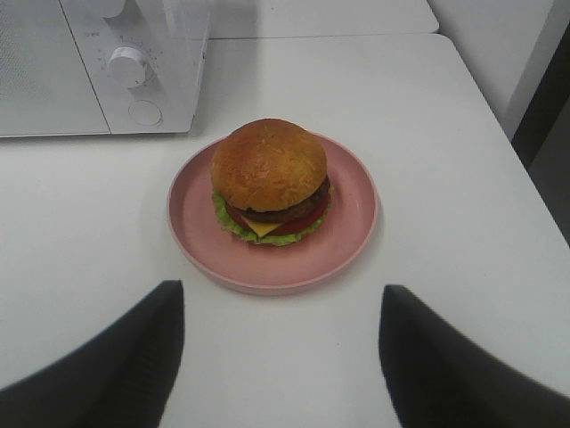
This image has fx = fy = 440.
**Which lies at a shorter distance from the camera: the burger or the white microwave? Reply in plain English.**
the burger

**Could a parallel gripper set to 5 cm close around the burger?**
no

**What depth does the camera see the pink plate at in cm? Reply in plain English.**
Maybe 43.4 cm.

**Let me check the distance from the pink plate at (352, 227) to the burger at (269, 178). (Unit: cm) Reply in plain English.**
Somewhere around 11.3 cm.

